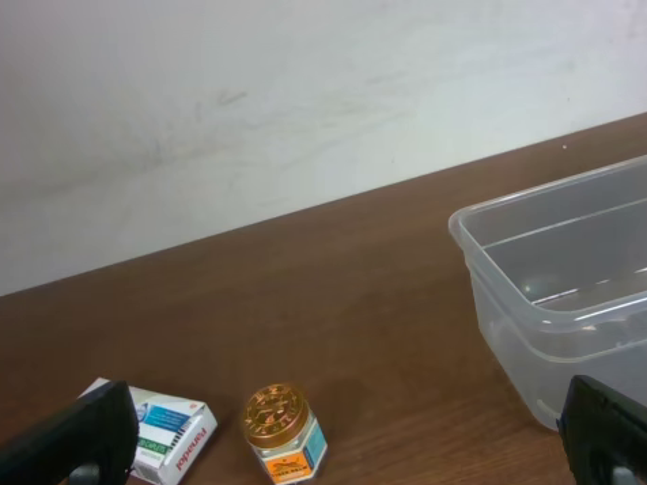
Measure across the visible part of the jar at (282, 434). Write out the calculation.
True size ≈ 3.8 cm
Opposite edges: (254, 450), (314, 418)
Size in pixels = sqrt((314 - 254)^2 + (450 - 418)^2) = 68 px
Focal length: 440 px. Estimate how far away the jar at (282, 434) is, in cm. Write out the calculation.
Depth = focal length * true size / size in pixels = 440 * 3.8 / 68 = 24.6 cm
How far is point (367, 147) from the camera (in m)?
0.61
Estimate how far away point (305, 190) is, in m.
0.62
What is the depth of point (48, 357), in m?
0.46
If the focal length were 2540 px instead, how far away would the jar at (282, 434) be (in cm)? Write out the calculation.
Depth = focal length * true size / size in pixels = 2540 * 3.8 / 68 = 141.9 cm
